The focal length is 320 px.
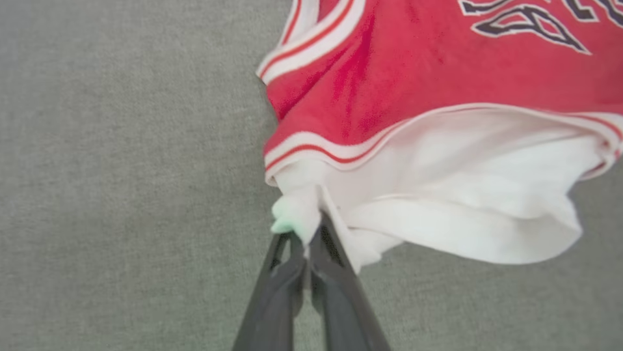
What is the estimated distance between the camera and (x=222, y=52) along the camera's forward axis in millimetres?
203

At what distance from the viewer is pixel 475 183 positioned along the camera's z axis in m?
0.17

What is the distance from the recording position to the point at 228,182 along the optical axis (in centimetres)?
18.3

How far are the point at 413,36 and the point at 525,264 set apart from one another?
0.15m

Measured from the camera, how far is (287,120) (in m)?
0.17

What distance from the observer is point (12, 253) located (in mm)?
173

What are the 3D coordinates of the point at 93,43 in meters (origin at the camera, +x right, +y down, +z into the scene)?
(-0.146, -0.088, 0.205)

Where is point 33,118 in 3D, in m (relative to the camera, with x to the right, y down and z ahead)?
(-0.176, -0.036, 0.192)

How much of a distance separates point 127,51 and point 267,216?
0.473ft

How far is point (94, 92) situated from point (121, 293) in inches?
4.90

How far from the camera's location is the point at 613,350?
171 mm

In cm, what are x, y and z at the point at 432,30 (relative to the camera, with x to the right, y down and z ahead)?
(7.7, -9.2, 20.1)

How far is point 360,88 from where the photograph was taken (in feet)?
0.60

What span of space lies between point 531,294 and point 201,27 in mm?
257

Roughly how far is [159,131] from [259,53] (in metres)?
0.08

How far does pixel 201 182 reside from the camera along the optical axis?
18.3 centimetres

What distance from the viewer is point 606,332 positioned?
172mm

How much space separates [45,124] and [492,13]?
0.969 feet
